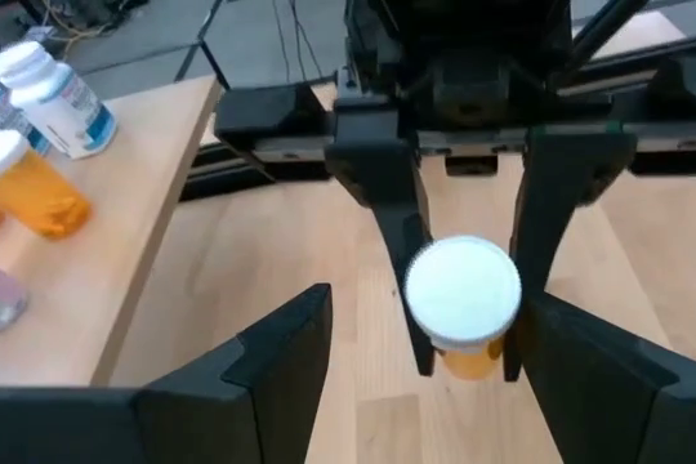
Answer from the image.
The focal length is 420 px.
[INFO] TCP correction for the white-capped bottle at (x=59, y=103): left 26.0 cm; up 4.3 cm
[INFO] jaw alignment to the white cap at (x=463, y=285): right 0.8 cm; up 1.3 cm
[INFO] vertical gripper jog to the orange bottle at (x=10, y=174) in wrist frame: up 0.5 cm
